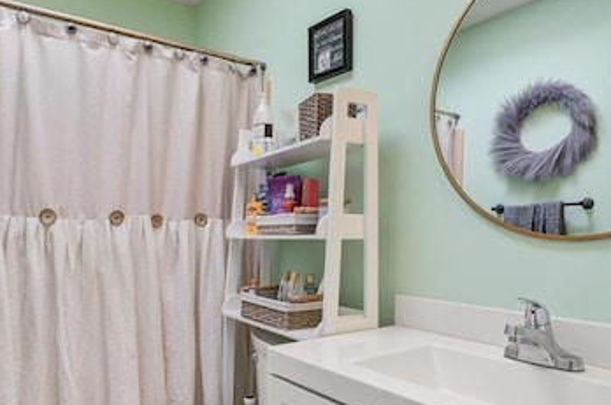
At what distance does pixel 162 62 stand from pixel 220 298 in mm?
1008

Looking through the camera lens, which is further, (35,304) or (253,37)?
(253,37)

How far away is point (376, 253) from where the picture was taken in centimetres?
133

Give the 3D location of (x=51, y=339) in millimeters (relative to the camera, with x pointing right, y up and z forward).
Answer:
(-912, -494, 1461)

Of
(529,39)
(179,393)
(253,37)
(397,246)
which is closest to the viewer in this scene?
(529,39)

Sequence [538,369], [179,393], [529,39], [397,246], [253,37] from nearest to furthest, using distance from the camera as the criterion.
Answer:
[538,369], [529,39], [397,246], [179,393], [253,37]

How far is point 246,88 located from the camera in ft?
6.60

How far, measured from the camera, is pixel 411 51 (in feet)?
4.63

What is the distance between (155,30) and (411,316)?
2098mm

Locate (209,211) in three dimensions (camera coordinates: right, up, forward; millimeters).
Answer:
(-424, -48, 1867)

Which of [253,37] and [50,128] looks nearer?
[50,128]

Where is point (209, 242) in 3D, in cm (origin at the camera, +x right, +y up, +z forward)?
(-42, -18, 184)

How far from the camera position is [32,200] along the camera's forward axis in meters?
1.48

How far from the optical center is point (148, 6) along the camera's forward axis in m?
2.47

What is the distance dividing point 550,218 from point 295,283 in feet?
2.47

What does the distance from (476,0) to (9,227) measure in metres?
1.61

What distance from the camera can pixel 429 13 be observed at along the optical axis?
1.37 meters

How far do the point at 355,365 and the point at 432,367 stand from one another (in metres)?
0.28

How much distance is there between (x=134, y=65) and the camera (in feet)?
5.72

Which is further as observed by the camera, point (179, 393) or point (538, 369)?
point (179, 393)

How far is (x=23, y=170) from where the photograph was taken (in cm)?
149

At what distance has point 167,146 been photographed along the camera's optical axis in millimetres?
1799

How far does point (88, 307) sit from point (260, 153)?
2.82 ft
